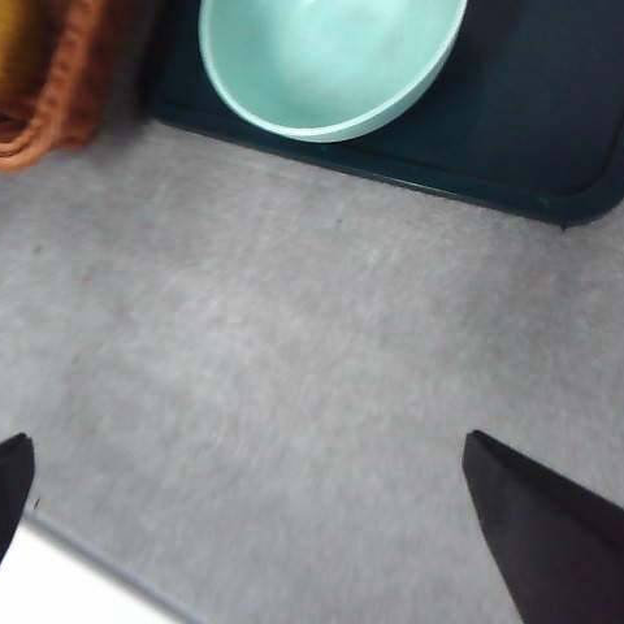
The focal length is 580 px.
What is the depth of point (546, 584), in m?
0.094
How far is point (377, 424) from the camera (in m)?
0.288
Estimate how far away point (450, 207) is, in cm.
28.3
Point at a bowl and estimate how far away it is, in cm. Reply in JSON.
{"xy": [313, 70], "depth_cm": 30.7}
